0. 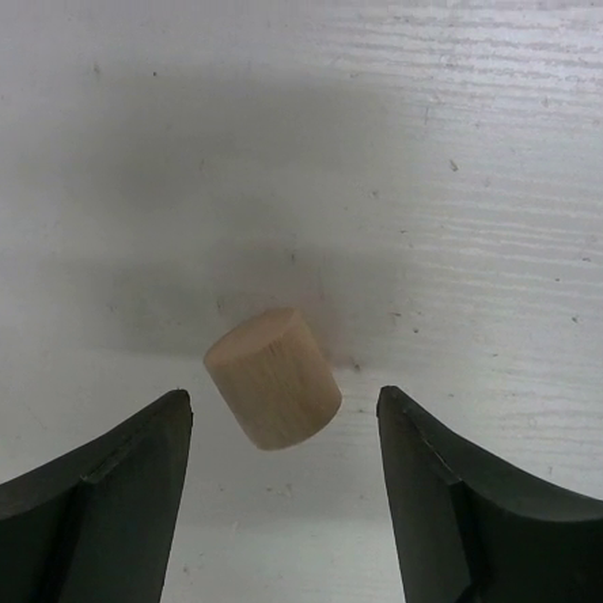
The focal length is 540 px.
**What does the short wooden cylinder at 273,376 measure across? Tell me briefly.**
About 31 millimetres, judging by the image.

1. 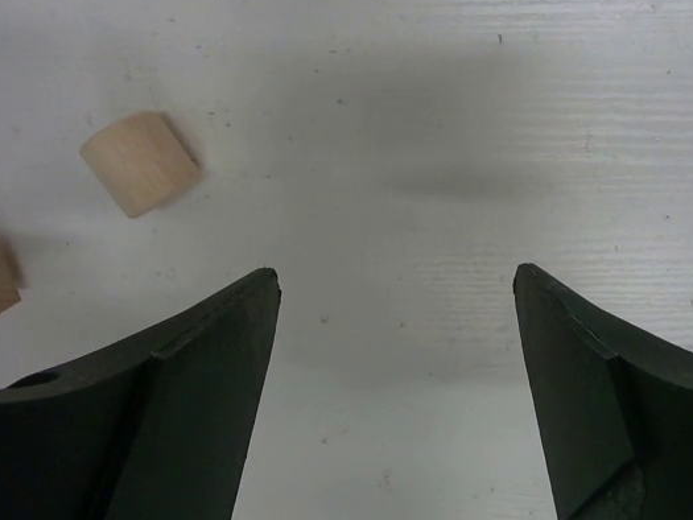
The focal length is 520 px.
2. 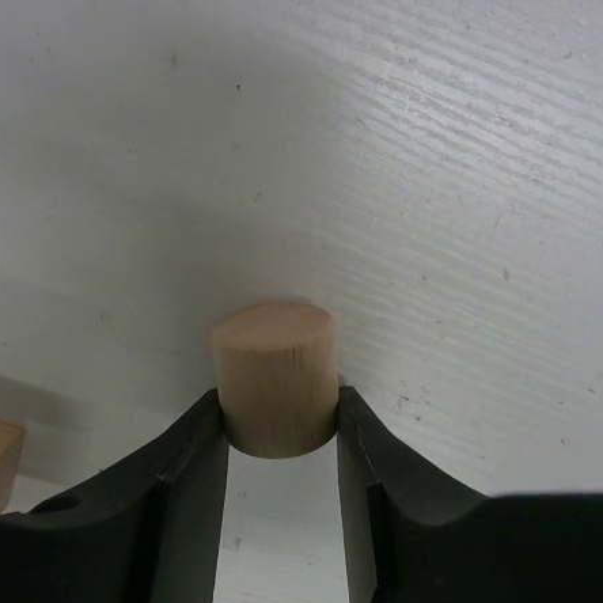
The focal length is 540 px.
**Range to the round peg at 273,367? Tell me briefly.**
I'd say 116 millimetres.

